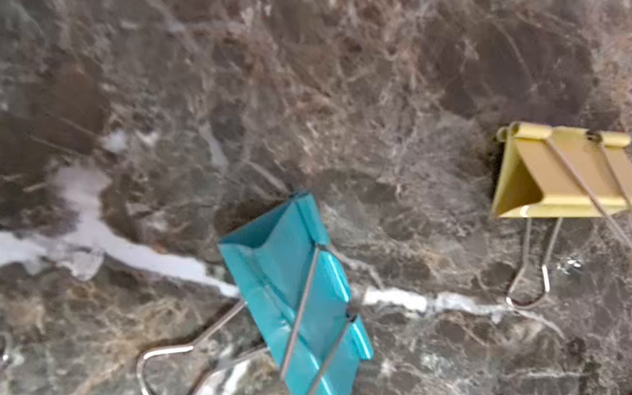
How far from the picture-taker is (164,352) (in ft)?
0.390

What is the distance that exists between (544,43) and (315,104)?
79mm

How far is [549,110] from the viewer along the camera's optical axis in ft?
0.527

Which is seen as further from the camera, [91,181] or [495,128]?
[495,128]

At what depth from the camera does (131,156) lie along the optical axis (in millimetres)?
111

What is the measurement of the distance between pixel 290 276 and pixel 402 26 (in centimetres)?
7.0

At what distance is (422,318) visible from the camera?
152 millimetres

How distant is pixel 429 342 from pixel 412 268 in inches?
1.04

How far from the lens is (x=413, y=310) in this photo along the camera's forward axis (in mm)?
150

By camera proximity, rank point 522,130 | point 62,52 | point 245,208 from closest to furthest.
point 62,52
point 245,208
point 522,130

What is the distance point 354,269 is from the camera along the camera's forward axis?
0.139m

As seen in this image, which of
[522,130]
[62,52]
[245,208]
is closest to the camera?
[62,52]

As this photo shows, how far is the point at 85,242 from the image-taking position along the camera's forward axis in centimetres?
11.0

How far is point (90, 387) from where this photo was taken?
0.372 ft

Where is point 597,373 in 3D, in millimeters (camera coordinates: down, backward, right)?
(69, -194, 118)

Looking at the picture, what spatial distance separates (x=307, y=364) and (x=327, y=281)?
22 mm

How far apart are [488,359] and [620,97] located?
97 millimetres

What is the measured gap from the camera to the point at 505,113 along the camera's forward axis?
153 millimetres

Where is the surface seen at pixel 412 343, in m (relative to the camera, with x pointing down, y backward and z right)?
(0.045, -0.152, 0.031)

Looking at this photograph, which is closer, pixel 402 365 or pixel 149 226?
pixel 149 226

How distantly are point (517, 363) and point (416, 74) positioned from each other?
10.7 centimetres

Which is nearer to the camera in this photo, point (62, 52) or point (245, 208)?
point (62, 52)

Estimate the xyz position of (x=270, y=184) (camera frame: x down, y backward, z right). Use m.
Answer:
(-0.002, -0.126, -0.012)
